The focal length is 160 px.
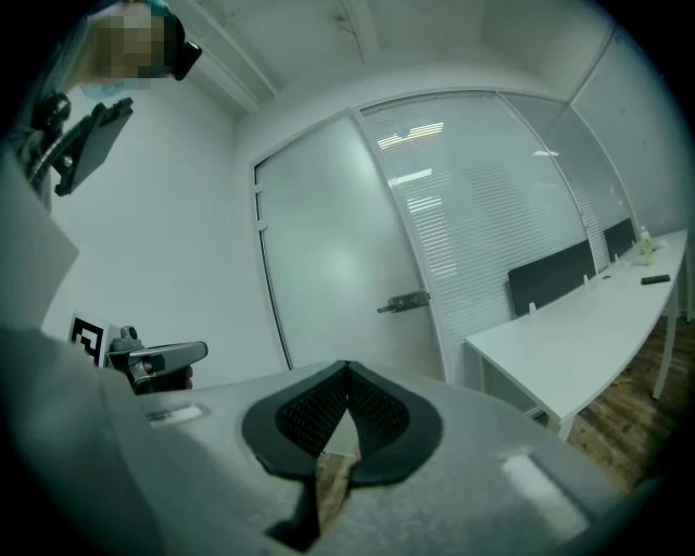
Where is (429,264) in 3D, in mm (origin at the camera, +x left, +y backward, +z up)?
(-378, -747, 64)

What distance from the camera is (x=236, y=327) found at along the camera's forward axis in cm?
88.9

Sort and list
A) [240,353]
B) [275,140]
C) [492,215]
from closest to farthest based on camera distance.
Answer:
1. [492,215]
2. [240,353]
3. [275,140]

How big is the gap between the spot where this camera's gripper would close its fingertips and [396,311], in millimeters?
670

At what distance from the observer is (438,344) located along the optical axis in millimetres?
717

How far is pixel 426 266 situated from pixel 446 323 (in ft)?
0.96

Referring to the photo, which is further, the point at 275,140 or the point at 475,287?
the point at 275,140

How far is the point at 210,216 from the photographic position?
3.013 feet

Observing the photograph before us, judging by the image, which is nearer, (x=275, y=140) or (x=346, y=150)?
(x=346, y=150)

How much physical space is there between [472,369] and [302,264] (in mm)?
1090

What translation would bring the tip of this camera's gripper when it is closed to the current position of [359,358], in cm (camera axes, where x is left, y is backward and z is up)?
(-5.4, -71.6, -38.1)

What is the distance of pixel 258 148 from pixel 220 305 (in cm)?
131.5

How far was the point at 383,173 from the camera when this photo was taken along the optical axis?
818mm

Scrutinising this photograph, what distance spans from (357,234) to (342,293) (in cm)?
32.7

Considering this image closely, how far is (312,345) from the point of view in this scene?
90.3 cm

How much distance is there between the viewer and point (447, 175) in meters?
0.73

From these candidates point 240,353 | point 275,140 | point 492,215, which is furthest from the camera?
point 275,140

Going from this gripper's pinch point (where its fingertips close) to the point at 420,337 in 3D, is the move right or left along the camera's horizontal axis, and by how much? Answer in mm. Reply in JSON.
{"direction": "right", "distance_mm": 350}

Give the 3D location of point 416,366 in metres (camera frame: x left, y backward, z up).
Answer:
(-0.332, -0.743, -0.451)

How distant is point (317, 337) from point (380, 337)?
35.6 cm

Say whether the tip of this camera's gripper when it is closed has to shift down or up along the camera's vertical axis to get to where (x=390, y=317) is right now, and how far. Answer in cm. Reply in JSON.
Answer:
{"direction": "down", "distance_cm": 14.6}

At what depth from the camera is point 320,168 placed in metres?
0.93

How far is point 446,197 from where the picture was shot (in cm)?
73.3

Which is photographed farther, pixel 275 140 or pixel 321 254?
pixel 275 140

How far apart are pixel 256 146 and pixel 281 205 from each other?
2.574ft

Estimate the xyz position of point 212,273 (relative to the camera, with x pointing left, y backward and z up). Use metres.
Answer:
(0.880, -0.859, 0.029)

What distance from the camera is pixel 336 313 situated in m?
0.87
